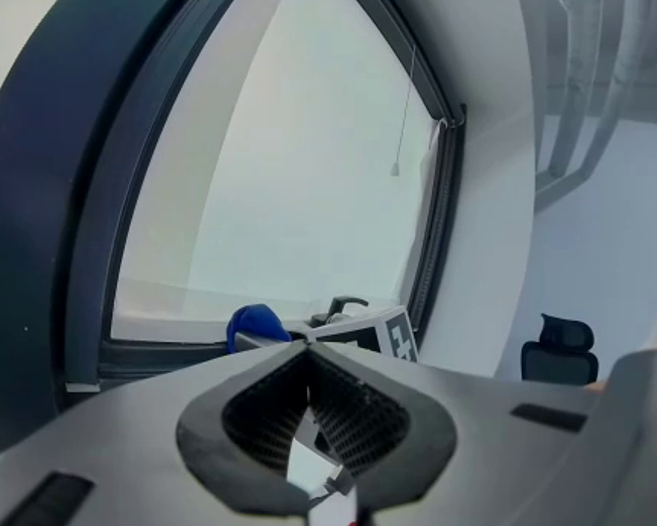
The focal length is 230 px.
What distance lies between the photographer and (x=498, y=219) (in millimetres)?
658

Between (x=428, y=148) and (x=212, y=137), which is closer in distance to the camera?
(x=212, y=137)

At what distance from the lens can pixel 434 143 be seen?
71.8 centimetres

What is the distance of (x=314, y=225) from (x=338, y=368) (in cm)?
34.8

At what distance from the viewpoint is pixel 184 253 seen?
25.8 cm

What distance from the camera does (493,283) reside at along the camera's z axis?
0.66m

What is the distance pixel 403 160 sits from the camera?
23.93 inches

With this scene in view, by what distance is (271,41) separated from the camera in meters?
0.25

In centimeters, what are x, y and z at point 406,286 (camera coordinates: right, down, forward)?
(26.1, 8.2, 76.4)

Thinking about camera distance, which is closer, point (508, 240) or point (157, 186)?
point (157, 186)

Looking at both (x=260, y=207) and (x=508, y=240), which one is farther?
(x=508, y=240)

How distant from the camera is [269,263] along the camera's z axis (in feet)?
1.19

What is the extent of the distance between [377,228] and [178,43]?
1.758 ft

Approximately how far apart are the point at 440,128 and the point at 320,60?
1.949 ft

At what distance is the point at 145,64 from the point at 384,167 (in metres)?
0.53

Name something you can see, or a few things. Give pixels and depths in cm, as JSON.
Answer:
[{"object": "cloth", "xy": [250, 326], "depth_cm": 26.5}]

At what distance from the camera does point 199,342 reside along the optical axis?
250mm

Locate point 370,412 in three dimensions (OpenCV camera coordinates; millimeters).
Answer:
(14, 49, 71)
